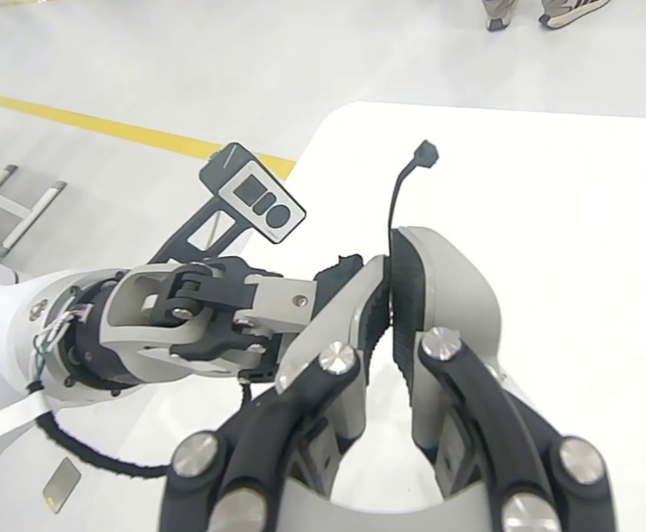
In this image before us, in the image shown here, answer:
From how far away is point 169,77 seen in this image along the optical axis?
262.2 centimetres

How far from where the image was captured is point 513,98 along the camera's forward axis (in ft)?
4.283

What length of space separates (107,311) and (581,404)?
314mm

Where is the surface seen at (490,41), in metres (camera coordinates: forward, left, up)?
(1.482, -0.714, 0.956)

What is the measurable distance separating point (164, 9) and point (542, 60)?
3.063m

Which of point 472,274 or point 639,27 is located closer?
point 472,274

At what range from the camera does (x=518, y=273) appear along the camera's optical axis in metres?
0.337

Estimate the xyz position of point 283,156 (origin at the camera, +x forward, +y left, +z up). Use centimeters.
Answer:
(175.0, 15.9, 49.4)

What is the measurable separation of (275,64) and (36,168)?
173.6 cm

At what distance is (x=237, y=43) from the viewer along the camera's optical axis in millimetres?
2441

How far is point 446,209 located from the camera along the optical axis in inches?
16.07

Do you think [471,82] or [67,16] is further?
[67,16]

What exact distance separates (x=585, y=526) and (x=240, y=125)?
214.6 centimetres

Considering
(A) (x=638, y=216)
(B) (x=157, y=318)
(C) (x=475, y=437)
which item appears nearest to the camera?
(C) (x=475, y=437)

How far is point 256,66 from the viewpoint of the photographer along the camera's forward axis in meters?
2.221

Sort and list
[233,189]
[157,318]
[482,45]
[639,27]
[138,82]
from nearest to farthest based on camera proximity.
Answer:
[157,318]
[233,189]
[639,27]
[482,45]
[138,82]

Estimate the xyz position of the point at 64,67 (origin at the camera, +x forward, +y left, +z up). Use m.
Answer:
(3.484, 2.046, 1.636)

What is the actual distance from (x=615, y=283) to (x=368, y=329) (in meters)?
0.304

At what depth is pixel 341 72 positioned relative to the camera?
6.045 ft

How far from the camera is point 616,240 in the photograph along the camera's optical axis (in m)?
0.305

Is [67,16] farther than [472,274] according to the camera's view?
Yes

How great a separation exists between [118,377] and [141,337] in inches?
1.93

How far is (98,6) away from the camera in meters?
3.900
